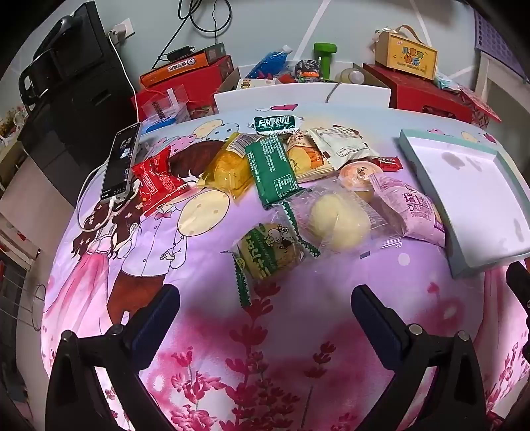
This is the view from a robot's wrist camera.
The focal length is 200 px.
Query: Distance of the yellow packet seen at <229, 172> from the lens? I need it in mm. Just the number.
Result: 212
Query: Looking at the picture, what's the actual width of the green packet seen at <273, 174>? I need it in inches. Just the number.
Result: 1.6
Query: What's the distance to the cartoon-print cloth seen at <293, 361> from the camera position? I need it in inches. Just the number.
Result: 5.2
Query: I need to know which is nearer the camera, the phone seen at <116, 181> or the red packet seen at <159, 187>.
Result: red packet
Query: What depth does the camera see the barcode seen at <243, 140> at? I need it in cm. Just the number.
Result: 22.2
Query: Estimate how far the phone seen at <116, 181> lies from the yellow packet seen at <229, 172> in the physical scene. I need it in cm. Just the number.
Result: 22.6
